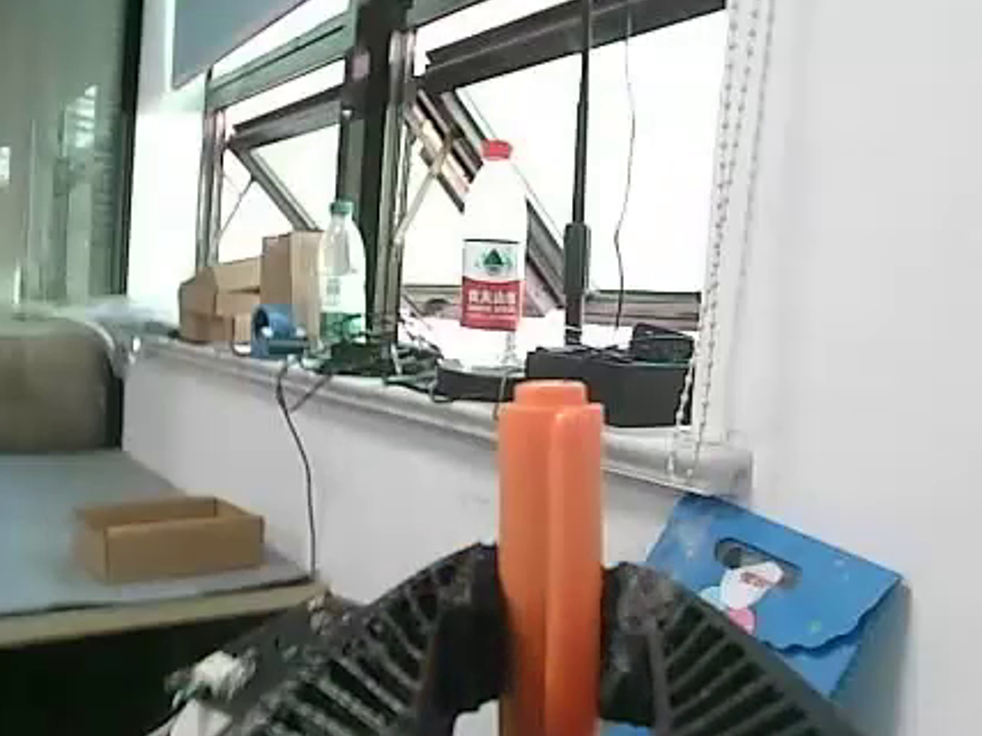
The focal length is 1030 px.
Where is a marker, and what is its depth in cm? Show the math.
Position in the image: (550, 428)
Endpoints: (509, 655), (596, 655)
Size in the image = 596 - 509 = 87 px
Actual size ≈ 1.1 cm
Distance from the camera = focal length · actual size / size in the image = 1030 · 1.1 / 87 = 13.0 cm
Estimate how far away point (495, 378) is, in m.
1.02
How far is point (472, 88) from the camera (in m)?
1.64
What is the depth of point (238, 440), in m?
1.76
